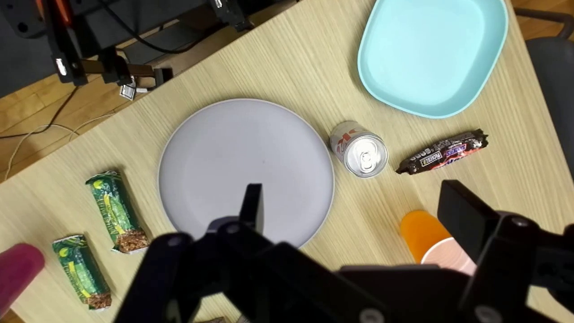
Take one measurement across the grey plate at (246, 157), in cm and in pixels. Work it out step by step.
Real size: about 26.0 cm
Opposite edges: (159, 161), (334, 178)
Size in the image = sqrt((334 - 159)^2 + (178 - 161)^2) = 176 px
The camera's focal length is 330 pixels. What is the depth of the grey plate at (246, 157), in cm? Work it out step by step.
Depth = focal length * real size / size in the image = 330 * 26.0 / 176 = 48.8 cm
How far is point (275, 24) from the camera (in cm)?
45.0
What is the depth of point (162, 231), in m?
0.523
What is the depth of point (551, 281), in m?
0.109
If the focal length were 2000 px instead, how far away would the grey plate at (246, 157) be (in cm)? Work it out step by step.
Depth = focal length * real size / size in the image = 2000 * 26.0 / 176 = 295.5 cm
